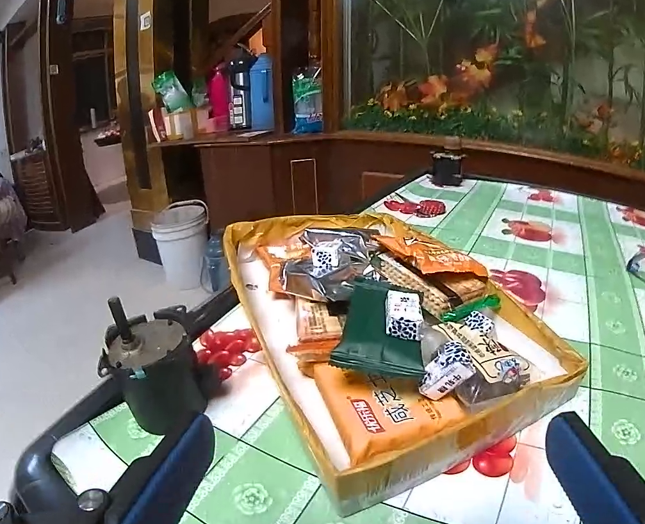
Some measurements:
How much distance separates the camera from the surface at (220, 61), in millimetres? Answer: Approx. 1895 millimetres
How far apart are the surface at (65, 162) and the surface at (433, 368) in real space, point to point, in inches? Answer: Approx. 154 inches
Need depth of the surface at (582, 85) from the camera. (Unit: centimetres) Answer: Approx. 108 centimetres
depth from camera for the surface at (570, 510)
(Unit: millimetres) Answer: Approx. 147 millimetres
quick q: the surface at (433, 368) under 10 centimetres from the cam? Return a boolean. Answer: False
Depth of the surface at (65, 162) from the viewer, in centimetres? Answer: Approx. 303 centimetres
